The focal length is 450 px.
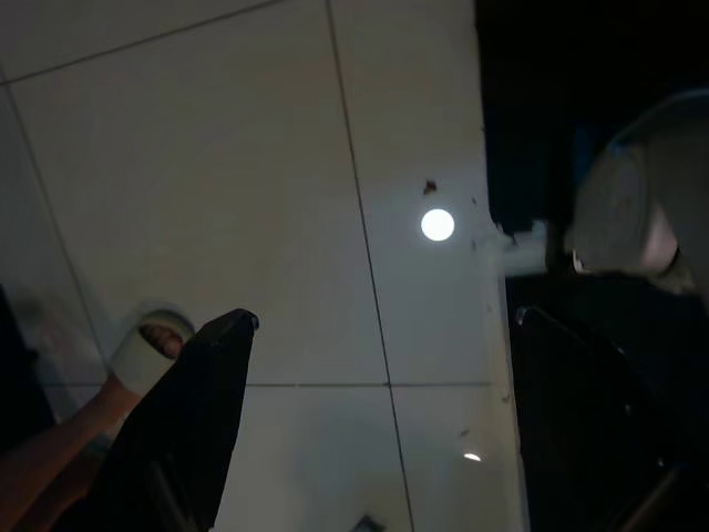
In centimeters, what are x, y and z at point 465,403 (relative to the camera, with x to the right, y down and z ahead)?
(18.4, 24.1, 78.1)

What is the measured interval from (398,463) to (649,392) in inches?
33.56

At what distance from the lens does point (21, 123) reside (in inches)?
34.69

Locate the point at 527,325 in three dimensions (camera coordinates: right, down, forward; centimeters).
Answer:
(4.1, 1.5, 11.1)

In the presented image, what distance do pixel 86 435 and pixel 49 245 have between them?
0.395 meters

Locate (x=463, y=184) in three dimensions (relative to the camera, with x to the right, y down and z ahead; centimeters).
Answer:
(15.9, -12.1, 68.9)

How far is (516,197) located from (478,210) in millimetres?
59

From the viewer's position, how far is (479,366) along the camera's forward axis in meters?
0.764

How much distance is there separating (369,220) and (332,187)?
0.080 metres

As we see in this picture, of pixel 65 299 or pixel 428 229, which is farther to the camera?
pixel 65 299

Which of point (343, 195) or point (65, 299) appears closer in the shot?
point (343, 195)

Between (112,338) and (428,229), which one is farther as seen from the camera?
(112,338)

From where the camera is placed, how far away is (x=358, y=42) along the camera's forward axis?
2.210ft

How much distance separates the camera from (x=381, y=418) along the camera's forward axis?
0.837 m

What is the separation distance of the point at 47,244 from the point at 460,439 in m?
0.914

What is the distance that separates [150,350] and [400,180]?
22.41 inches

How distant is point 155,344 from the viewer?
87.1 centimetres

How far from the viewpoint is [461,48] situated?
2.092 feet

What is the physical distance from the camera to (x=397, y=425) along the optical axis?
0.834 m

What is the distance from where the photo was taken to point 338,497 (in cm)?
90.2

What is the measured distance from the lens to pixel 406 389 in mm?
811
